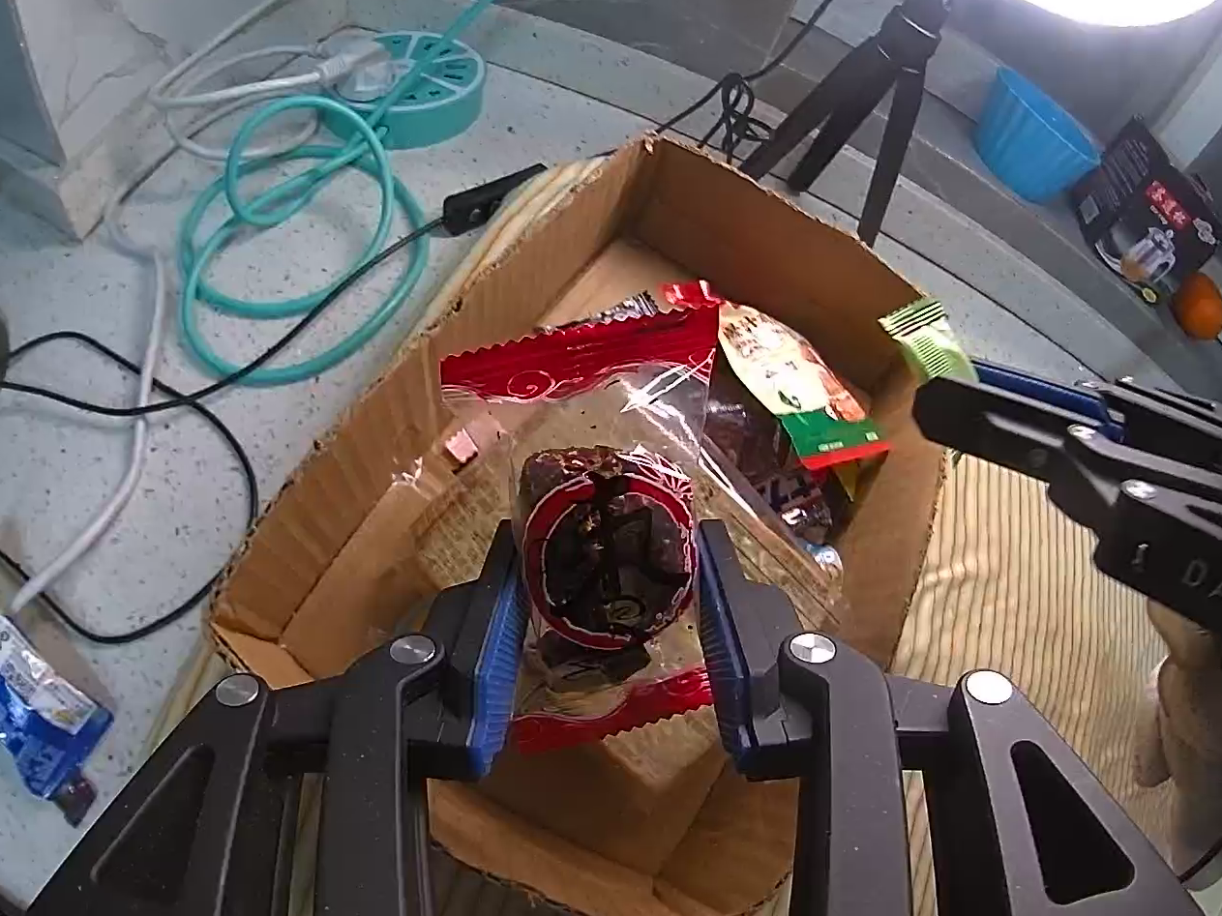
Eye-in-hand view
Input: If the two objects were actually the same size, which would look bigger in the image, the green packet at [924, 345] or the dark round snack? Answer in JSON.
Output: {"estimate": "the dark round snack"}
Input: If the photo were cut vertically halfway between the dark round snack and the green packet at [924, 345], would the dark round snack be on the right or left piece? Answer in JSON.
Output: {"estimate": "left"}
Input: Held up as a printed transparency and seen from its reverse side, which side of the dark round snack would the green packet at [924, 345] be on, left or right? Answer in JSON.
Output: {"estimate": "left"}
Input: If the rule is 'grab the green packet at [924, 345] unless it is closer to the camera than the dark round snack', should the green packet at [924, 345] be grabbed? Answer in JSON.
Output: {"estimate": "yes"}
